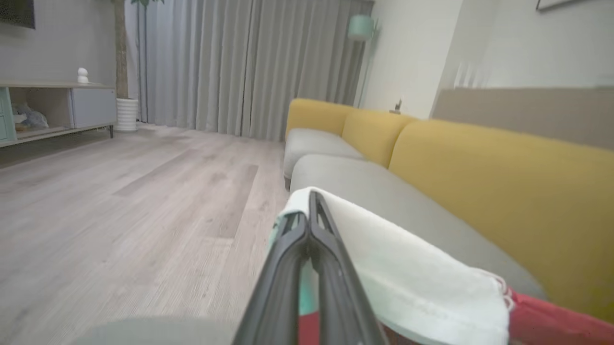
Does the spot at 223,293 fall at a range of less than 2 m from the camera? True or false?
True.
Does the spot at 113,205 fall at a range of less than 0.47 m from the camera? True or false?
False.
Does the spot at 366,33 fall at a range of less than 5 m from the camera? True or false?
True.
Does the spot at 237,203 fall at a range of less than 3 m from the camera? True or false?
True.
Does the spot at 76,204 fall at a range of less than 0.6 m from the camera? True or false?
False.
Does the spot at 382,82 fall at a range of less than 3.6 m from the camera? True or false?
True.
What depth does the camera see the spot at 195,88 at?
About 3.21 m.
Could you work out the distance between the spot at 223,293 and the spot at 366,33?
About 3.04 m.
